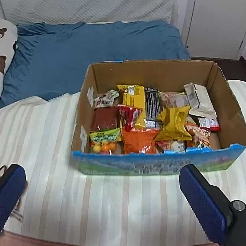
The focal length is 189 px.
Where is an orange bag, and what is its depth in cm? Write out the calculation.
Location: (138, 141)
Edge pixels: (123, 141), (154, 141)
Size in pixels = 154 - 123 = 31 px
Actual size ≈ 6.5 cm
Distance = focal length * actual size / size in pixels = 189 * 6.5 / 31 = 39.6 cm
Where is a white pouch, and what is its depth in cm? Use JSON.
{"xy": [200, 98], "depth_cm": 40.3}
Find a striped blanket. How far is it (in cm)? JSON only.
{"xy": [45, 147], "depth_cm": 41.5}
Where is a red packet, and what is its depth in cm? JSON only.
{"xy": [105, 118], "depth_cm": 45.6}
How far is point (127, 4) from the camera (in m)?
1.373
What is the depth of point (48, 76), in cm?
109.1
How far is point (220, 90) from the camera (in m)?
0.391
